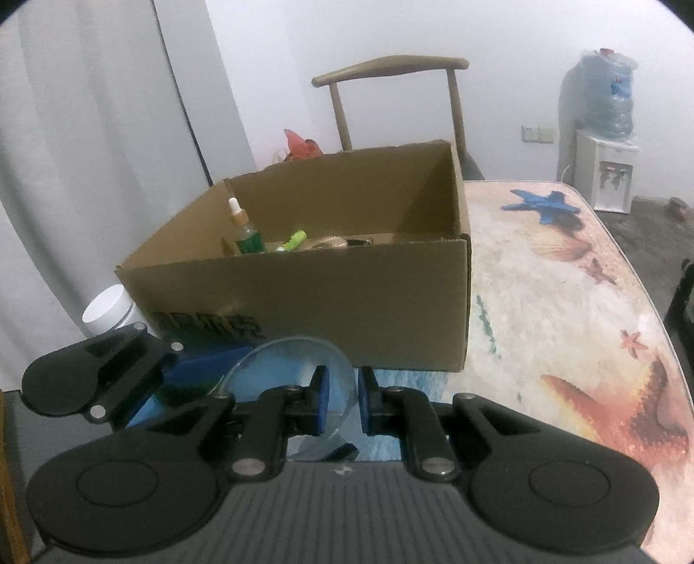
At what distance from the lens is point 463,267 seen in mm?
159

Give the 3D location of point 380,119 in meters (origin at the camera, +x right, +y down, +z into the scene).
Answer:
(0.163, -0.892, 1.440)

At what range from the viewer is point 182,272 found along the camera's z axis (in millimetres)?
218

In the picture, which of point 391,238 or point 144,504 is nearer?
point 144,504

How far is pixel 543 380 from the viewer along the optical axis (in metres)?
0.192

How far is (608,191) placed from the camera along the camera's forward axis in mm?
1041

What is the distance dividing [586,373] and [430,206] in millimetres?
247

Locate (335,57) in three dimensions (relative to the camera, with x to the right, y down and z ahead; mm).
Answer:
(-57, -1168, 1255)

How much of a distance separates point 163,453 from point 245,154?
1316 mm

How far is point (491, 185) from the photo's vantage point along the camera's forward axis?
457 mm

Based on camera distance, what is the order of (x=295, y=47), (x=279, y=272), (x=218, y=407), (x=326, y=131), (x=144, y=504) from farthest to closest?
(x=326, y=131), (x=295, y=47), (x=279, y=272), (x=218, y=407), (x=144, y=504)

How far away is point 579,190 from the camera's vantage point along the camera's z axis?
1.193m

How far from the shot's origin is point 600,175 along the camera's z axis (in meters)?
1.014

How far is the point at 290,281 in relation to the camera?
0.195m

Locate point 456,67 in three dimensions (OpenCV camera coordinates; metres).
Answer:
(0.286, -0.603, 0.652)

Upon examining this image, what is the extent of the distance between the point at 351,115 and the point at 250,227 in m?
1.392

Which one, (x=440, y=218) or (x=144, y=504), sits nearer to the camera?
(x=144, y=504)

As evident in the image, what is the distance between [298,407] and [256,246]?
31.0 centimetres

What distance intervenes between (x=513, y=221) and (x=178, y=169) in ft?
4.163

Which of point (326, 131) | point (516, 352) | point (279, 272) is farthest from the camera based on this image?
point (326, 131)

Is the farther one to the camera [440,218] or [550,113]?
[550,113]

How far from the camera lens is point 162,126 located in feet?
3.314

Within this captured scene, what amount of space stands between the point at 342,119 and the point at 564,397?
0.907 metres
